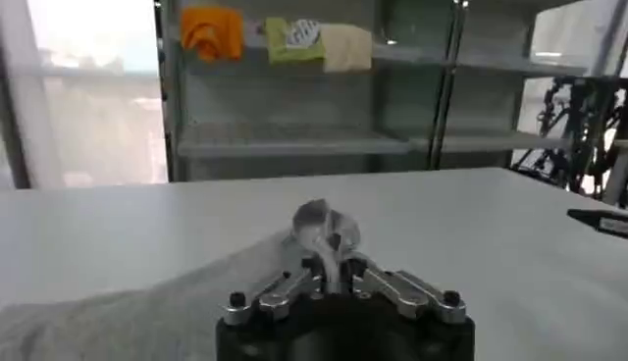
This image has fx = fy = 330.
1. Work out which of the surface at (521, 131) and the shirt at (118, 318) is closer to the camera.
The shirt at (118, 318) is closest.
2. Estimate the extra distance from the camera to the surface at (173, 43) compared with the surface at (596, 290). (in inches)
That's about 25.2 inches.
3. Guess how far the surface at (294, 27) is from the lens. (in inches)
Close to 42.3 inches.
